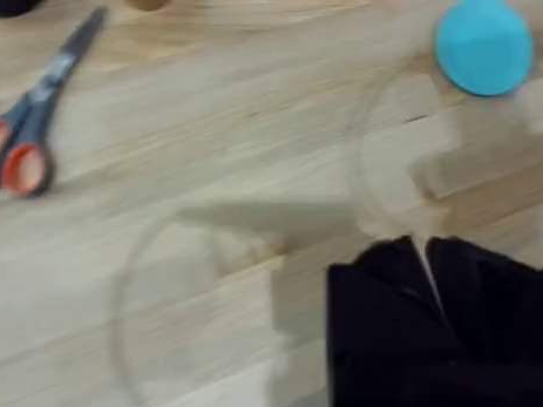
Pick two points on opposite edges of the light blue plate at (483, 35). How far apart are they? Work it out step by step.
Real size ≈ 11.6 cm
Edges: (435, 48), (533, 48)
Size in pixels = 533 − 435 = 98 px
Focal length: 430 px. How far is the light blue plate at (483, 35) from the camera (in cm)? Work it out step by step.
Distance from the camera = focal length × real size / size in pixels = 430 × 11.6 / 98 = 50.9 cm
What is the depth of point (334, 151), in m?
0.452
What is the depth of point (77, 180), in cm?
41.1
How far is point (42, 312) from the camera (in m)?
0.394
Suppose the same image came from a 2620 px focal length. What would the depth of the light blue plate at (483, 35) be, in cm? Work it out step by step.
Distance from the camera = focal length × real size / size in pixels = 2620 × 11.6 / 98 = 310.1 cm
